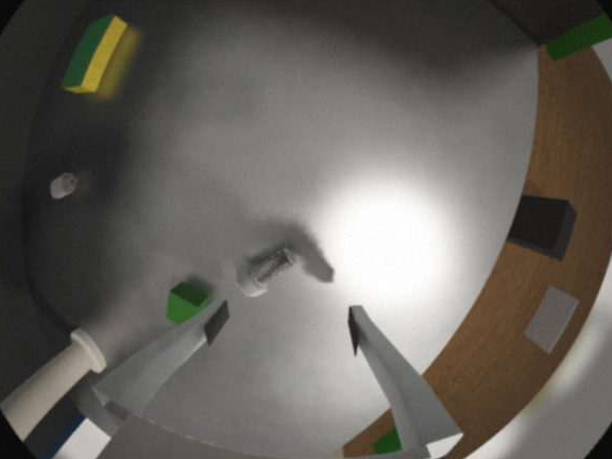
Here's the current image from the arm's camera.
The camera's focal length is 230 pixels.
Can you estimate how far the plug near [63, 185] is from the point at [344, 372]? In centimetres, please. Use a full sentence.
Measured in 3D, the distance from the point at [344, 372] to the plug near [63, 185] is 40.8 cm.
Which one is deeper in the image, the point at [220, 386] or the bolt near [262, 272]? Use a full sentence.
As for the bolt near [262, 272] and the point at [220, 386], the farther away is the point at [220, 386].
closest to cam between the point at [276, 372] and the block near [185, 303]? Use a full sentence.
Depth-wise, of the point at [276, 372] and the block near [185, 303], the nearer is the block near [185, 303].
